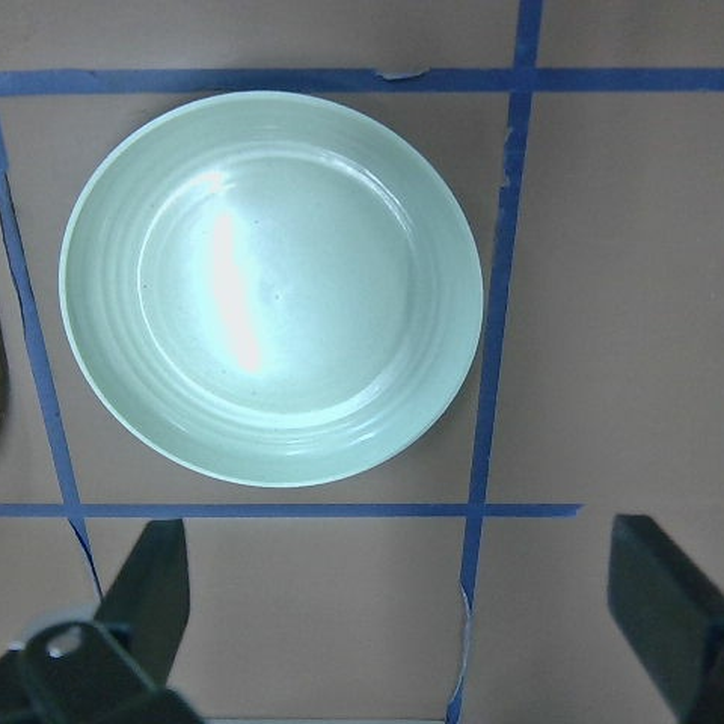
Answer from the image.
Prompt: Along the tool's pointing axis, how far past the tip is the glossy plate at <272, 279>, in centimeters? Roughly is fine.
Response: 19 centimeters.

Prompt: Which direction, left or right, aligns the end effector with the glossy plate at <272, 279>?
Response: Left.

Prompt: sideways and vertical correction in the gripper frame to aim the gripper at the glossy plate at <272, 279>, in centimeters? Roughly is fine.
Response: Left by 5 centimeters / up by 4 centimeters.

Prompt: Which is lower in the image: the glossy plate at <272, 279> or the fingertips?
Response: The fingertips.

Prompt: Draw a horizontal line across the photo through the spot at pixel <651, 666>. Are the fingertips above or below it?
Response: Above.

